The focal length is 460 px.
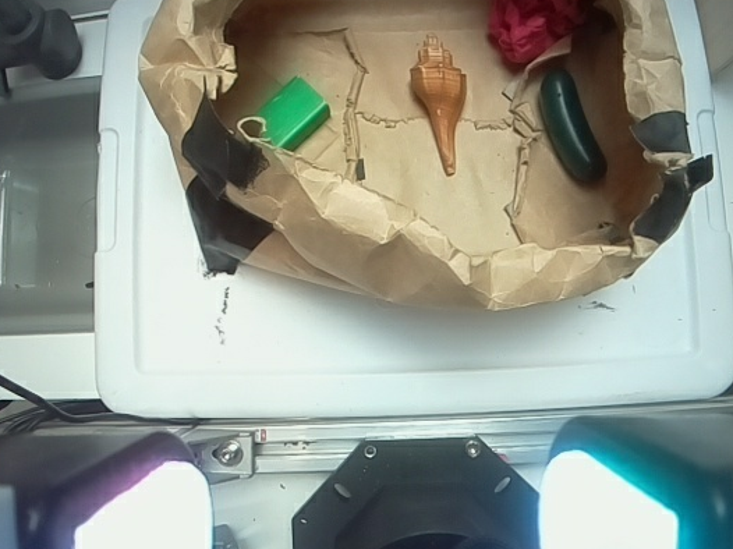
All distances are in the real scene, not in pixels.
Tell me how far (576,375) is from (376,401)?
13.1 cm

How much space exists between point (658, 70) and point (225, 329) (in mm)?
277

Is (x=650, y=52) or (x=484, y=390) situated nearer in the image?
(x=650, y=52)

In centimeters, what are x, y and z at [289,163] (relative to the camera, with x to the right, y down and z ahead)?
(-3.2, -4.6, 19.3)

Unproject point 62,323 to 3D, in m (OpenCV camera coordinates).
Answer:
(-0.215, 0.034, 0.312)

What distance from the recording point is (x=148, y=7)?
318 millimetres

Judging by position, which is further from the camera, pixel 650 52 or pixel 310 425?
pixel 310 425

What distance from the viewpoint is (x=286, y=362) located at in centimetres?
29.3

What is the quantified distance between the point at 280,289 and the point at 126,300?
103 mm

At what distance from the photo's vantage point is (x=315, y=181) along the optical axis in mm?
191

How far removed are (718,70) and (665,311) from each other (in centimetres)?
17.6

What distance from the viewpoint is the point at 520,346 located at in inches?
11.63

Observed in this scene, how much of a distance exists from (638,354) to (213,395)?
0.918 ft

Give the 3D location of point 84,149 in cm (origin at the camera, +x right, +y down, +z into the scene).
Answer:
(-20.5, -9.1, 32.6)

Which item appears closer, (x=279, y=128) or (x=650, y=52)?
(x=650, y=52)

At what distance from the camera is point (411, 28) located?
0.316 meters

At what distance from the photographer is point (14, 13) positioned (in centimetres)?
27.2

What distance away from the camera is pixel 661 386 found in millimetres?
293

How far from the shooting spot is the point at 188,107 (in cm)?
19.7

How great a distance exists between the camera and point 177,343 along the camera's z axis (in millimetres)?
295

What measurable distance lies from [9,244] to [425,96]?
1.038 feet
